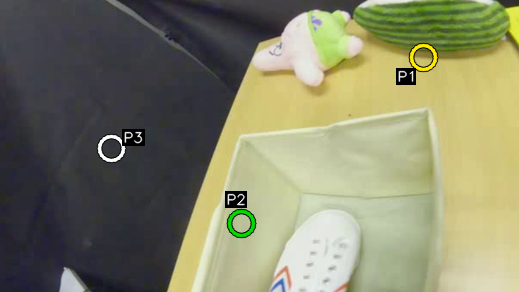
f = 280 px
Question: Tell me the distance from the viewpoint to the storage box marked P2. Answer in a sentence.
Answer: That's 28.5 cm.

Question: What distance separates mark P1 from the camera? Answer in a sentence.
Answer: It's about 42.6 cm away.

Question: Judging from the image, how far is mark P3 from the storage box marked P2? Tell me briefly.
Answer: Just about 71.8 cm.

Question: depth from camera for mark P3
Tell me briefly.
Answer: 83.1 cm from the camera.

